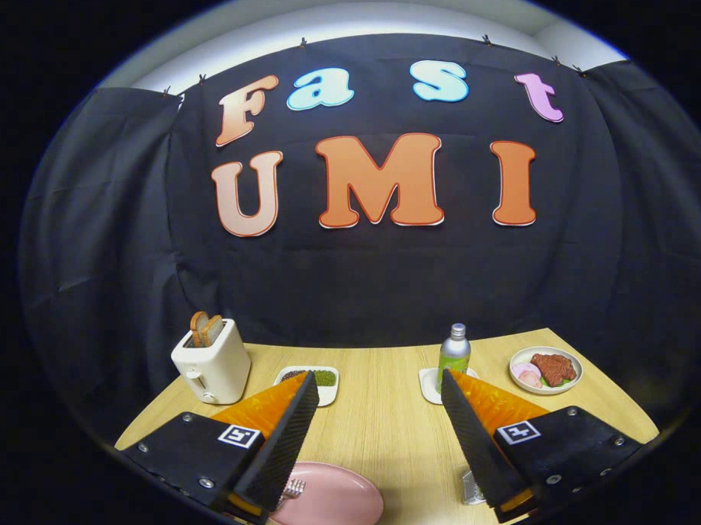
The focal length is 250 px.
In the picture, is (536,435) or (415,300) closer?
(536,435)

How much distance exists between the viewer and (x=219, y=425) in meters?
0.066

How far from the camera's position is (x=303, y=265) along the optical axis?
2.537 feet

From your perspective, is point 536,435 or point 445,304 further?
point 445,304

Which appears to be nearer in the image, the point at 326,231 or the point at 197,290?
the point at 326,231

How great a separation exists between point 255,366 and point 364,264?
0.478 meters

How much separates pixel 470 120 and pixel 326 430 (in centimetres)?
96.3

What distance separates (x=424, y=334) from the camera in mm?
756

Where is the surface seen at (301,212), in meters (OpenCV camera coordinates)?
(-0.149, -0.173, 0.730)

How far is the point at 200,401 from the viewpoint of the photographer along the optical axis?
0.440 m

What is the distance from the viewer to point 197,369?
398 millimetres

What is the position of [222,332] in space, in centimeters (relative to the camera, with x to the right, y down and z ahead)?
(-30.8, 18.3, 51.5)

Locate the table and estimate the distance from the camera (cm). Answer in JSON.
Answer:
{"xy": [381, 430], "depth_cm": 36.4}

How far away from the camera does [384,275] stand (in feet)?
2.400

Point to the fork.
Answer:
[293, 489]

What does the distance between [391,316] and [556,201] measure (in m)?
0.692

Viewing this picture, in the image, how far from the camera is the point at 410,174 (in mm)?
640

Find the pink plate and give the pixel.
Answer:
(336, 507)

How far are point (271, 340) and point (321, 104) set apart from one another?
0.959m

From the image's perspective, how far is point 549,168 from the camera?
0.542 metres
